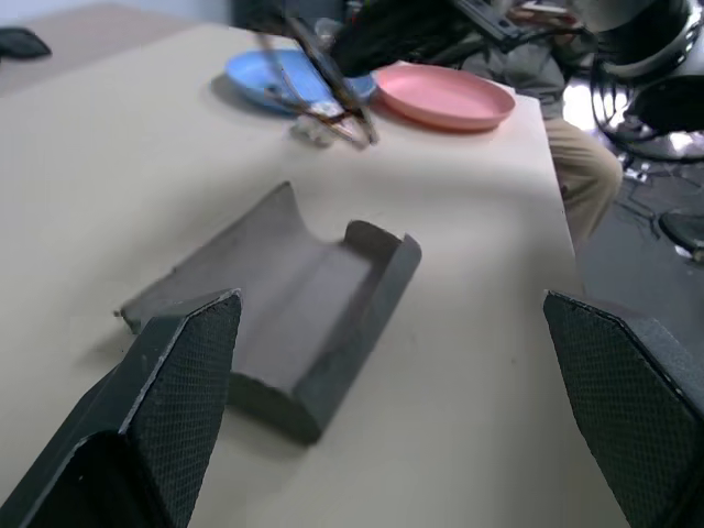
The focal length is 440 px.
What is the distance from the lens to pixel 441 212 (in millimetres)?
383

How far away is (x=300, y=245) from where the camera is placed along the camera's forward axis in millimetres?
319

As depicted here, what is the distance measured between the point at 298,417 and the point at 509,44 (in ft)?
0.832

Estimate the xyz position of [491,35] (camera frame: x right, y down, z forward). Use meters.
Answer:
(0.086, -0.143, 0.269)

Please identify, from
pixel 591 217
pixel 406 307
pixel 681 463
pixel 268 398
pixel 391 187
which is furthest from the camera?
pixel 591 217

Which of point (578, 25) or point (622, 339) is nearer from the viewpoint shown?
point (622, 339)

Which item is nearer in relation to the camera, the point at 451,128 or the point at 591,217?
the point at 451,128

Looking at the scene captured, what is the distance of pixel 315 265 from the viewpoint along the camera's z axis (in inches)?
12.01

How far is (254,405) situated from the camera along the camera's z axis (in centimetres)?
20.8

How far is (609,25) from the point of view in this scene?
323mm

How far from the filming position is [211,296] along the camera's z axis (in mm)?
93

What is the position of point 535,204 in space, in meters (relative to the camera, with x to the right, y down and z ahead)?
(0.176, -0.059, 0.419)

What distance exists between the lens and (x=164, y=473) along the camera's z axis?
0.207 feet

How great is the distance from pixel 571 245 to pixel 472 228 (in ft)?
0.285

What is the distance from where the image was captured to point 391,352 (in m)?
0.255

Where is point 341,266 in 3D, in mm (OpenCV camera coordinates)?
(-8, 1, 308)

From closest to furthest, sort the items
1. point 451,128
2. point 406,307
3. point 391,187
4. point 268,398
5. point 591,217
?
point 268,398 → point 406,307 → point 391,187 → point 451,128 → point 591,217

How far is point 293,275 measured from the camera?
0.963ft

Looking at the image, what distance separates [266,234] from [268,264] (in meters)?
0.031

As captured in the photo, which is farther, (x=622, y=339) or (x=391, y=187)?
(x=391, y=187)

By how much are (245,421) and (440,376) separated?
10.9 centimetres

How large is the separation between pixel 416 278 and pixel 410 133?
0.850 ft

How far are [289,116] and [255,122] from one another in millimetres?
44
